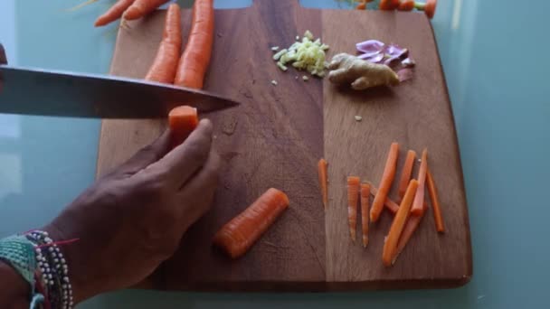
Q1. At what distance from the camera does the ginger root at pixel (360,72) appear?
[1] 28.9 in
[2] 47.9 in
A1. 1

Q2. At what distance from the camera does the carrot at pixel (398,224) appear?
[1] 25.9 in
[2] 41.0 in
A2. 1

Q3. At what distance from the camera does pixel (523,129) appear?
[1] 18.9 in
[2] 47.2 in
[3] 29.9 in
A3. 3

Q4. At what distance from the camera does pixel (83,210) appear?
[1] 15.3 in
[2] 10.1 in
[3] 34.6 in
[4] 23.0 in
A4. 4

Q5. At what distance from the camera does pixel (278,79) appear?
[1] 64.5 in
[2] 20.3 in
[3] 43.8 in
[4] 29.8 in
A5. 4

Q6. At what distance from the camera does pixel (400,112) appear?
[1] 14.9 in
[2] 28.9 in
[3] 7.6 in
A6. 2

